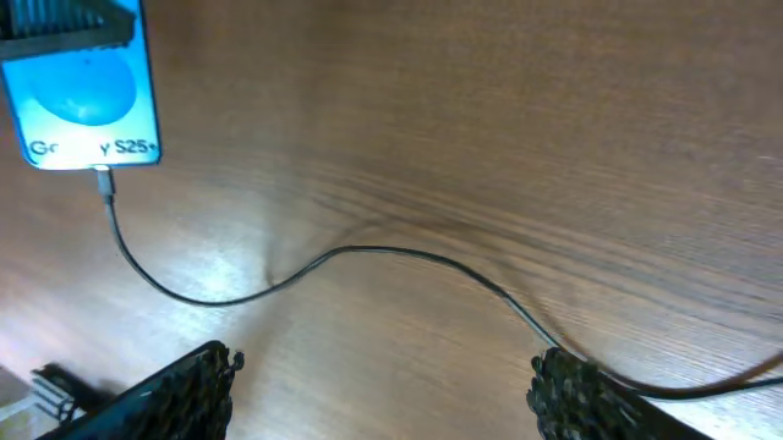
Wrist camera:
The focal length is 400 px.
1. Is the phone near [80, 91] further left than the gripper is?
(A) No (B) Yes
B
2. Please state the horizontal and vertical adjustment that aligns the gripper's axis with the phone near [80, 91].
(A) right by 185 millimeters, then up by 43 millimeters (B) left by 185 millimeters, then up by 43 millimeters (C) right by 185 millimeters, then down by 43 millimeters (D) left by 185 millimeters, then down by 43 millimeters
B
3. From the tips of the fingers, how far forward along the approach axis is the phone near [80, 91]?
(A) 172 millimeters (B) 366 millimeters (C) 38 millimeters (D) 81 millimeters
A
